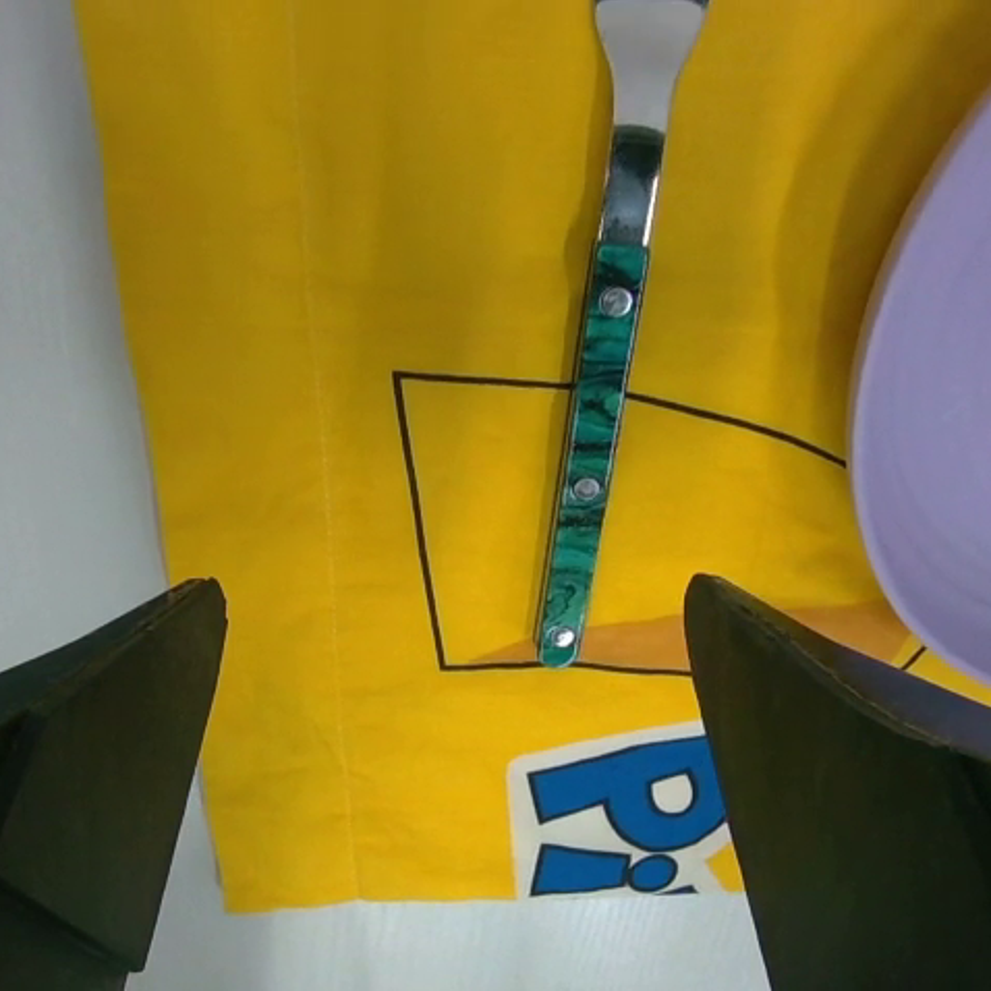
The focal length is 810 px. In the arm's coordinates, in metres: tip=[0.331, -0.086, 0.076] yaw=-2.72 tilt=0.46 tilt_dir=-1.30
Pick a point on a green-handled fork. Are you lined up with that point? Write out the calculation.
Green-handled fork: at (587, 477)
Where the gripper would land: (436, 476)
Error right in the picture ~ 0.037 m
Error up in the picture ~ 0.001 m
Picture right, in the arm's axes = (cos(yaw), sin(yaw)) = (cos(-2.72), sin(-2.72)) = (-0.912, -0.409)
Picture up, in the arm's axes = (-sin(yaw), cos(yaw)) = (0.409, -0.912)
Move = error right * picture right + error up * picture up = 0.037 * (-0.912, -0.409) + 0.001 * (0.409, -0.912) = (-0.033, -0.016) m
Target = tip + move = (0.331, -0.086) + (-0.033, -0.016) = (0.298, -0.102) m
Length of the move = sqrt((-0.033)**2 + (-0.016)**2) = 0.037 m
Lined up (within 0.02 m)? 0.037 >= 0.02, so no
